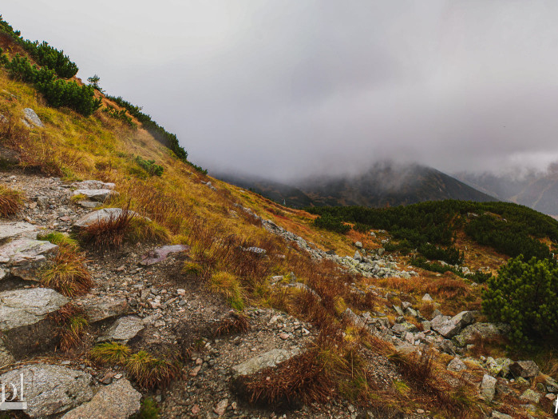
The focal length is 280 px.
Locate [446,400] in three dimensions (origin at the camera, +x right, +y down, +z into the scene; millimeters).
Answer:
(2314, 2653, 3933)

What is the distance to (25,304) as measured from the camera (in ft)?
10.9

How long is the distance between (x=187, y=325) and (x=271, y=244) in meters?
6.49

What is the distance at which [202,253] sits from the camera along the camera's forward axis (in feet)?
19.3

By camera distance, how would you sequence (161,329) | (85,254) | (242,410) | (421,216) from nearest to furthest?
(242,410) < (161,329) < (85,254) < (421,216)

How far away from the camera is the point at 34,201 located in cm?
591

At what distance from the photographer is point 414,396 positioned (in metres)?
3.93

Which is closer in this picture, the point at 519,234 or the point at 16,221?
the point at 16,221

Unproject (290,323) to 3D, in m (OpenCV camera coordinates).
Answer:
(0.19, 1.97, 4.78)

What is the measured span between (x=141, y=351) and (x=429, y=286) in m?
11.1

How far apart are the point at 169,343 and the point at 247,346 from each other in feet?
3.60

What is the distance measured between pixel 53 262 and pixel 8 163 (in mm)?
4869

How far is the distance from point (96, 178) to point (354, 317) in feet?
27.6

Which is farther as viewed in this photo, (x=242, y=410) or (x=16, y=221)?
(x=16, y=221)

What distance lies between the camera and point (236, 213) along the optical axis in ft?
51.6

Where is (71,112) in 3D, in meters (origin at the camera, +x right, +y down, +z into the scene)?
(-10.83, -5.02, 13.90)

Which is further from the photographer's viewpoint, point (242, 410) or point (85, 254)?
point (85, 254)

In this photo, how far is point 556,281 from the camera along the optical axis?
6.17m

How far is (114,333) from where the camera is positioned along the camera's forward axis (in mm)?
3592

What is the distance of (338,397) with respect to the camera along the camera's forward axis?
351cm

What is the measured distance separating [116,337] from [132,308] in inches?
27.1

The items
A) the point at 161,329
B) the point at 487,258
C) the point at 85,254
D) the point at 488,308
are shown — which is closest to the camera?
the point at 161,329

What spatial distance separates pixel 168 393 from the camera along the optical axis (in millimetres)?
3222
